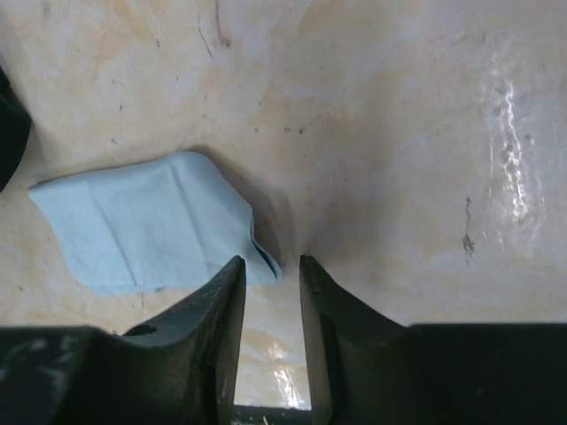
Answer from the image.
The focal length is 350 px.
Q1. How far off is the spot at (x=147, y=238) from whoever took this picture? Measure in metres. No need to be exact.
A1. about 0.18 metres

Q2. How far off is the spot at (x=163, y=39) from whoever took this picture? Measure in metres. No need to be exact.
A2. about 0.14 metres

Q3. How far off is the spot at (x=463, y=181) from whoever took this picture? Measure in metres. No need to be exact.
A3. about 0.12 metres

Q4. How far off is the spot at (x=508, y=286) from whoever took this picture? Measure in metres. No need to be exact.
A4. about 0.13 metres

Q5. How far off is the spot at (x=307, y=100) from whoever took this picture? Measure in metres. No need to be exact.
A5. about 0.13 metres

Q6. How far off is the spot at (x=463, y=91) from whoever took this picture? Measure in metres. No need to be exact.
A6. about 0.11 metres

